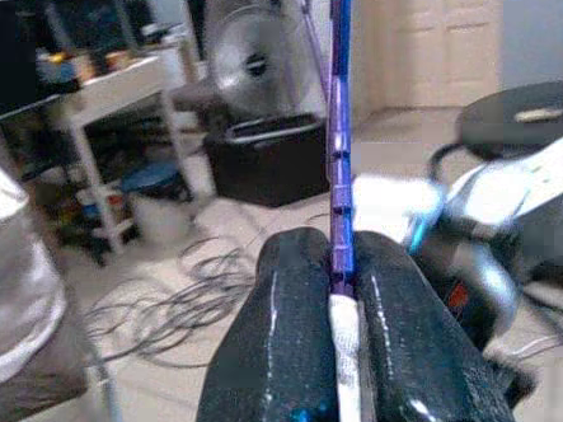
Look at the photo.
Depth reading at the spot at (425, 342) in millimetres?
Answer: 65 millimeters
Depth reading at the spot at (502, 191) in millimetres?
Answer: 289 millimeters
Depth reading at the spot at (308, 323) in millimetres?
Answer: 67 millimeters
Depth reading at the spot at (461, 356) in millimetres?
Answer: 65 millimeters
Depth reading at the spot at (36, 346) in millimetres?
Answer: 928 millimeters
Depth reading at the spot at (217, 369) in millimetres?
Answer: 65 millimeters
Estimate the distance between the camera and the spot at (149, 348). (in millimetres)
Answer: 1457 millimeters
